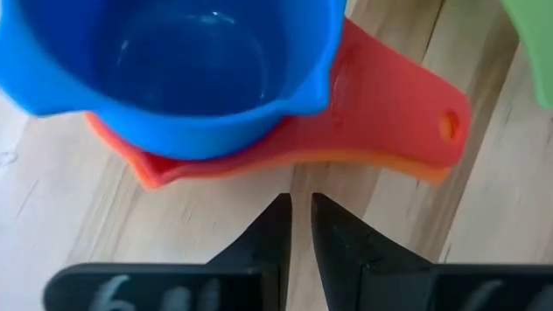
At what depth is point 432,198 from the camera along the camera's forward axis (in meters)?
0.15

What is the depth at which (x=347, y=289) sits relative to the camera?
2.61 inches

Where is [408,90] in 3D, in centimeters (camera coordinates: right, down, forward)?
(4.7, -2.3, 10.0)

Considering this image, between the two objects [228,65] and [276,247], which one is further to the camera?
[228,65]

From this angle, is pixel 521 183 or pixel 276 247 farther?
pixel 521 183

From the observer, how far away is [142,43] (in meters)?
0.11

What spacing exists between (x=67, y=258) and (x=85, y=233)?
15 mm

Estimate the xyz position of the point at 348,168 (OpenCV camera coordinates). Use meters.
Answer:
(0.038, 0.007, 0.148)

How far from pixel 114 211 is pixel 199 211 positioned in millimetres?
44

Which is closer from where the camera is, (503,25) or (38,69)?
(38,69)

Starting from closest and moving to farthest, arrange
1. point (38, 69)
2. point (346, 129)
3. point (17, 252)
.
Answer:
point (38, 69), point (346, 129), point (17, 252)

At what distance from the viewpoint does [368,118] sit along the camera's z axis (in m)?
0.10

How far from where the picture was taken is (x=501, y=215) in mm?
148

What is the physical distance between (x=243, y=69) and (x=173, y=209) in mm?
81

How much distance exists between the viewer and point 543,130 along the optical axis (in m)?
0.15

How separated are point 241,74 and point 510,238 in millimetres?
162

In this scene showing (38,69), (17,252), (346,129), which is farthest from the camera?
(17,252)

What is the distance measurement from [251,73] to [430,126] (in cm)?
7.0

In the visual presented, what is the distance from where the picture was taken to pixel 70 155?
14.7 centimetres

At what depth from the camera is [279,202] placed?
0.313 feet

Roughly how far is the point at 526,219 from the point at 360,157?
0.390 ft

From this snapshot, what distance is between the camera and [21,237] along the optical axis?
145 millimetres

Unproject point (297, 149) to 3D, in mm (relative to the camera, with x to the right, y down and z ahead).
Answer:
(7, -2, 94)
